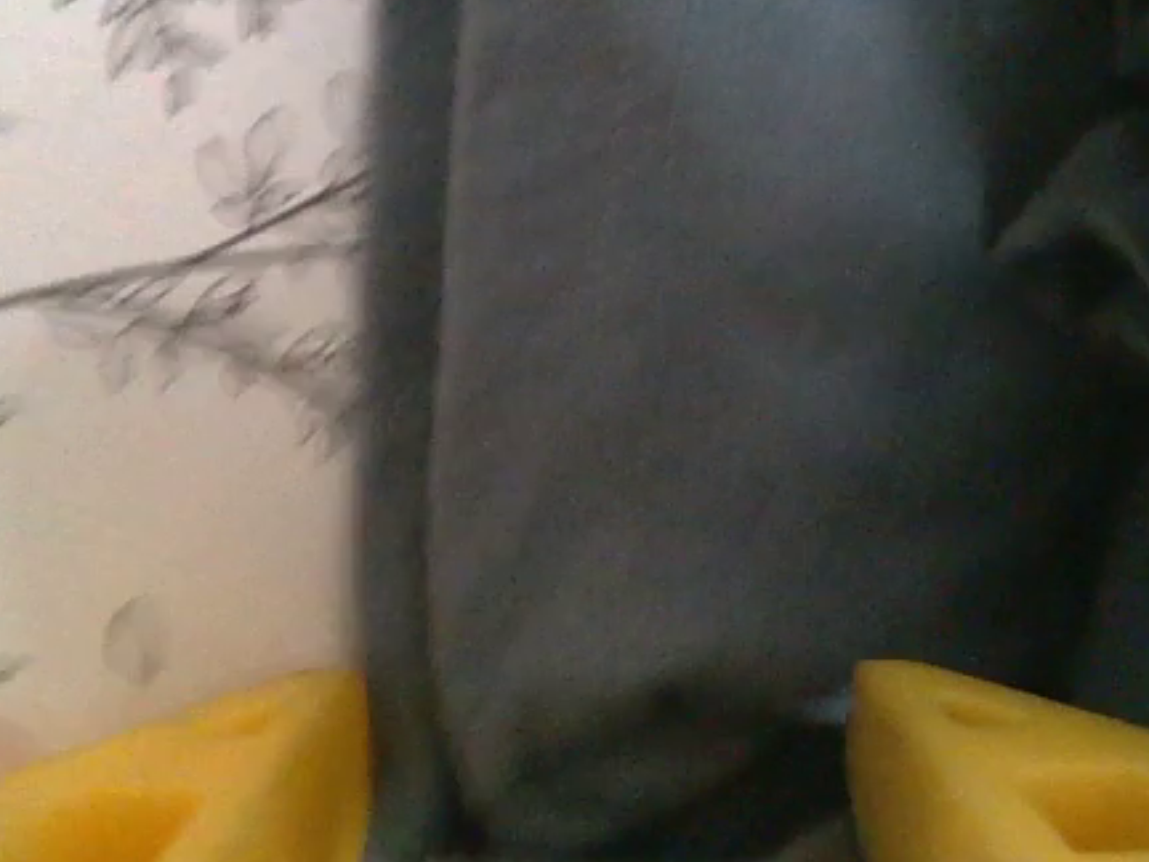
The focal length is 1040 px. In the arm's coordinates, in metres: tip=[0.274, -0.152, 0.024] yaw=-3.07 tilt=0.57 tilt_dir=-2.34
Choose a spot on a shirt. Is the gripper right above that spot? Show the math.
Shirt: pixel (740, 304)
Going straight down, the gripper lands at: (608, 710)
Gap right in the picture ≈ 0.014 m
Gap up in the picture ≈ 0.037 m
Picture right, in the arm's axes = (cos(yaw), sin(yaw)) = (cos(-3.07), sin(-3.07)) = (-0.997, -0.072)
Picture up, in the arm's axes = (-sin(yaw), cos(yaw)) = (0.072, -0.997)
Move = gap right * picture right + gap up * picture up = 0.014 * (-0.997, -0.072) + 0.037 * (0.072, -0.997) = (-0.011, -0.038) m
New position = tip + move = (0.274, -0.152) + (-0.011, -0.038) = (0.263, -0.190) m
Distance to move = sqrt((-0.011)^2 + (-0.038)^2) = 0.040 m
Lined up (within 0.02 m)? 0.040 >= 0.02, so no
